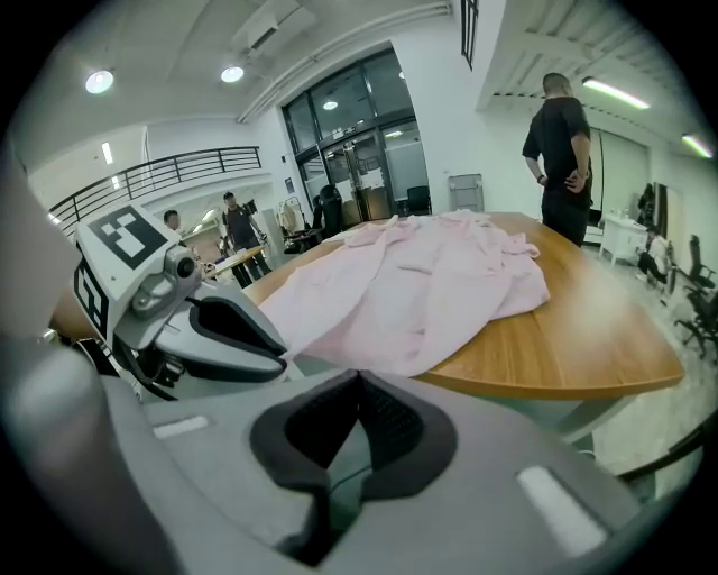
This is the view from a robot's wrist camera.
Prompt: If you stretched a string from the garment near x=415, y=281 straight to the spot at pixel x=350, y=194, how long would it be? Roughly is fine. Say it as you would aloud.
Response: four hundred seventy-two centimetres

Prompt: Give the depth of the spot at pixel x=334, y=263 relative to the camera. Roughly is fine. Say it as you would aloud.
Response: forty-five centimetres

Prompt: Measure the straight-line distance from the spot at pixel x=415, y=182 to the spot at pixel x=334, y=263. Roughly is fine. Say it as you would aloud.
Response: four hundred three centimetres

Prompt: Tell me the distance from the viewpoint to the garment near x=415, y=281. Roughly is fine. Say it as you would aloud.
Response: thirty centimetres

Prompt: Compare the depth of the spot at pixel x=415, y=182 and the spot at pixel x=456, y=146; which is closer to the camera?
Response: the spot at pixel x=456, y=146

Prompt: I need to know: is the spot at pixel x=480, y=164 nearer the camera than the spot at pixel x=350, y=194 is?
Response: yep

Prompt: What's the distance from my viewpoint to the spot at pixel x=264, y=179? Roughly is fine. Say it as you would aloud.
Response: four hundred forty-nine centimetres

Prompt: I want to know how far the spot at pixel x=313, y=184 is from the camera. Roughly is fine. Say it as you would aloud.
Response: four hundred fifty-six centimetres

